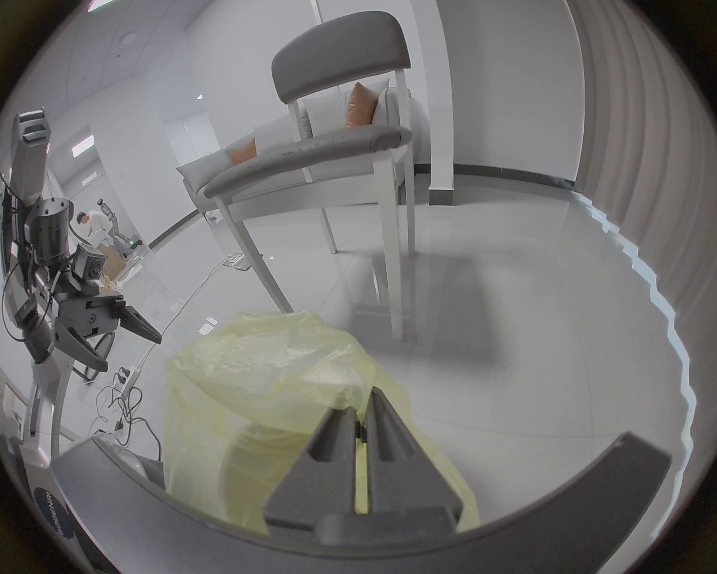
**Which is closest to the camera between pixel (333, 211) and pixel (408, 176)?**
pixel (408, 176)

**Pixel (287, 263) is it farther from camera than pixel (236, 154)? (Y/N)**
N

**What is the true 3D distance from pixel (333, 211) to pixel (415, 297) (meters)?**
0.883m

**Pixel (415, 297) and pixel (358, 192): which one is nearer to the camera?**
pixel (358, 192)

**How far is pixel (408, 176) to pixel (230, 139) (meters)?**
2.776m

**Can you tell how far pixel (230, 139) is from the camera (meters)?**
1.853m

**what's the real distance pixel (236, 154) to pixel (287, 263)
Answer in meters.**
2.190m

